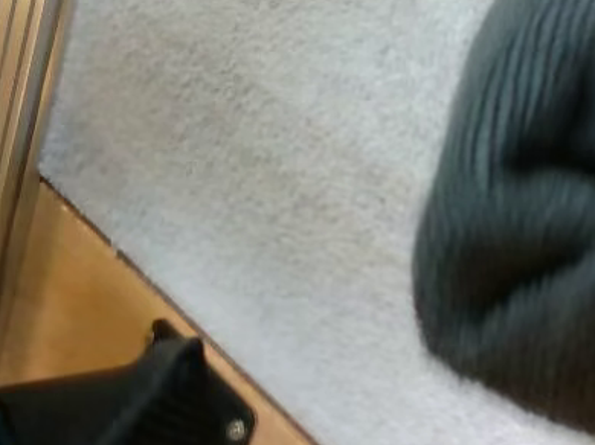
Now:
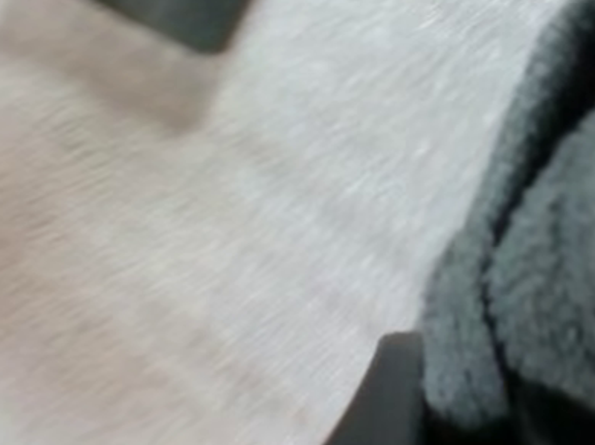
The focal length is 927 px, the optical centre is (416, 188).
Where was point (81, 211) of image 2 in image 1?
[279, 68]
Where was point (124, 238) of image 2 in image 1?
[324, 94]
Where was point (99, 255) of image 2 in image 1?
[303, 118]
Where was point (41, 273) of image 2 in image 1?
[250, 146]
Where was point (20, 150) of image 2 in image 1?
[214, 8]
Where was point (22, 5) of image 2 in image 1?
out of view
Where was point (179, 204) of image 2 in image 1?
[377, 44]
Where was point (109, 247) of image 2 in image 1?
[310, 107]
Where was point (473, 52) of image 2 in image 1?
out of view
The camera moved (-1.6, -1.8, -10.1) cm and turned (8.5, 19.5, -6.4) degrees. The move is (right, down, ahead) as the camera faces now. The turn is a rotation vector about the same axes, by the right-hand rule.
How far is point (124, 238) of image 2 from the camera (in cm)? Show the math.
In image 1: (324, 94)
Lens distortion: small
Corrected for the turn = (324, 94) rotated by (-8.5, -19.5, 6.4) degrees = (-13, 201)
Parallax in x = -13 - 124 = -137 px
Pixels from centre = -13 - 416 = -429 px
Depth = (focal length * move right - pixels from centre * move ahead) / parallax = (927 * (-1.6) - (-429) * (-10.1)) / (-137) = (-1483.2 - 4332.9) / (-137) = -5816.1 / (-137) = 42.5 cm
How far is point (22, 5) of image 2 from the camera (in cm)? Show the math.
In image 1: out of view, so can't triangulate
Depth: about 46.7 cm
